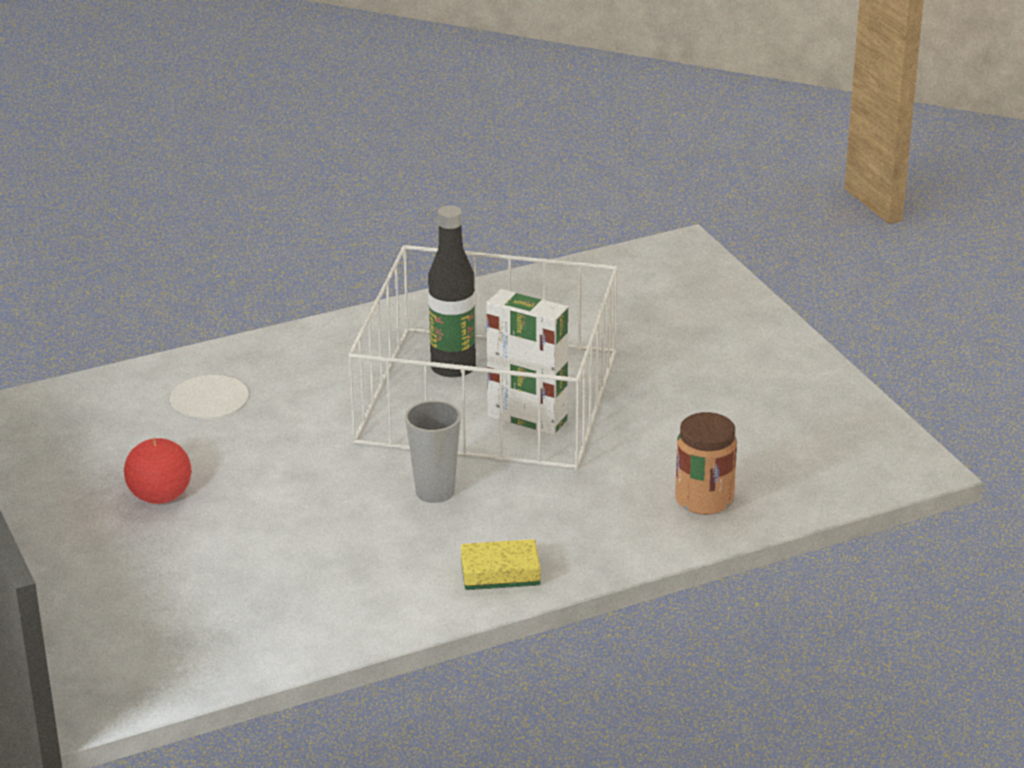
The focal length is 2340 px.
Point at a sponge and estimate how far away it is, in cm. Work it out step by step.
Location: (500, 564)
Edges: (462, 567), (539, 562)
Size in the image = sqrt((539 - 462)^2 + (567 - 562)^2) = 77 px
Actual size ≈ 8.8 cm
Depth = focal length * actual size / size in the image = 2340 * 8.8 / 77 = 267.4 cm
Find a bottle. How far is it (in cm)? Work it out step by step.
Location: (451, 299)
Edges: (428, 287), (474, 286)
Size in the image = sqrt((474 - 428)^2 + (287 - 286)^2) = 46 px
Actual size ≈ 5.9 cm
Depth = focal length * actual size / size in the image = 2340 * 5.9 / 46 = 300.1 cm
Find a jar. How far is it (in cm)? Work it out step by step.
Location: (706, 463)
Edges: (704, 514), (708, 412)
Size in the image = sqrt((708 - 704)^2 + (514 - 412)^2) = 102 px
Actual size ≈ 12.2 cm
Depth = focal length * actual size / size in the image = 2340 * 12.2 / 102 = 279.9 cm
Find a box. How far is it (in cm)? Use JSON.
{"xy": [527, 350], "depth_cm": 289.5}
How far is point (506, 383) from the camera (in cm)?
293.8
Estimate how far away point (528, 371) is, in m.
2.911
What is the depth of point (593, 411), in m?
2.979
